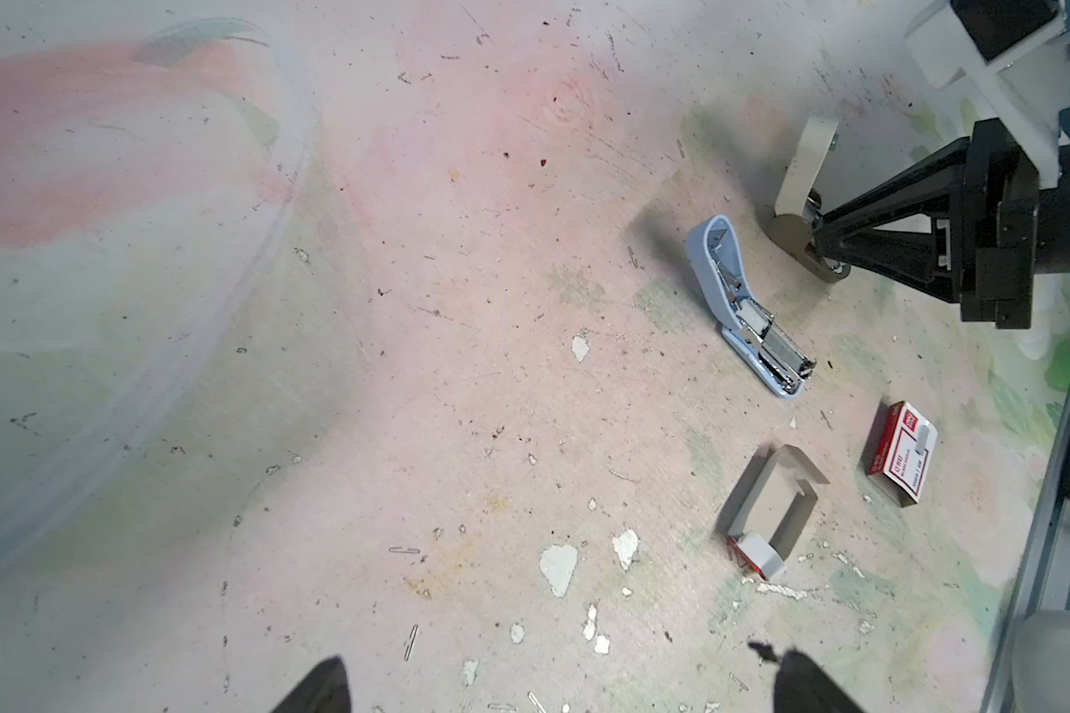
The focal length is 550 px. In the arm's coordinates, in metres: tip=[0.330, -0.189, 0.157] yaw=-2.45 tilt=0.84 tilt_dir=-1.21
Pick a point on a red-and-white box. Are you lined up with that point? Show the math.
Red-and-white box: pixel (906, 446)
Going straight down, the gripper lands at: (430, 608)
Gap right in the image: about 0.276 m
Gap up in the image: about 0.075 m
Image right, in the arm's axes = (cos(yaw), sin(yaw)) = (cos(-2.45), sin(-2.45)) = (-0.770, -0.638)
Image up, in the arm's axes = (-sin(yaw), cos(yaw)) = (0.638, -0.770)
Move = gap right * image right + gap up * image up = 0.276 * (-0.770, -0.638) + 0.075 * (0.638, -0.770) = (-0.165, -0.234) m
Goal = tip + move = (0.330, -0.189) + (-0.165, -0.234) = (0.165, -0.423) m
Length of the move = sqrt((-0.165)^2 + (-0.234)^2) = 0.286 m
Lined up (within 0.02 m)? 0.286 >= 0.02, so no
